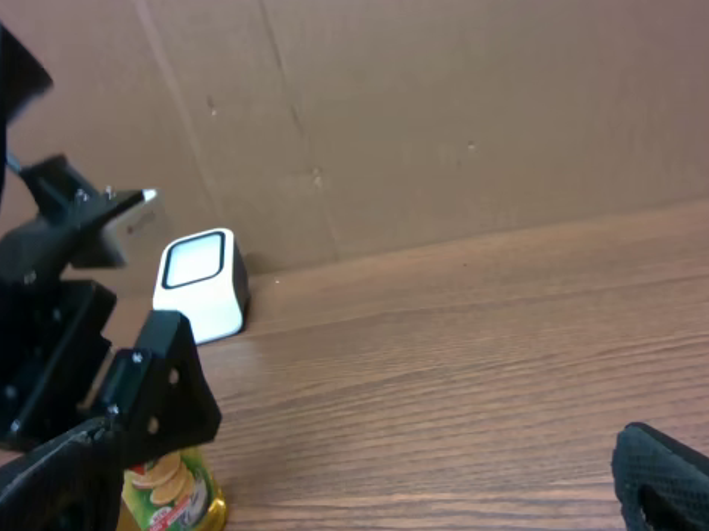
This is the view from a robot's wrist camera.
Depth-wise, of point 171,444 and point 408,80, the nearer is point 171,444.
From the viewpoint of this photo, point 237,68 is 0.574 m away.
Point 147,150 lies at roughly 0.641 m from the camera.
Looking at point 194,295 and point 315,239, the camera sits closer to point 194,295.
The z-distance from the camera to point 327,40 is 0.542 m.
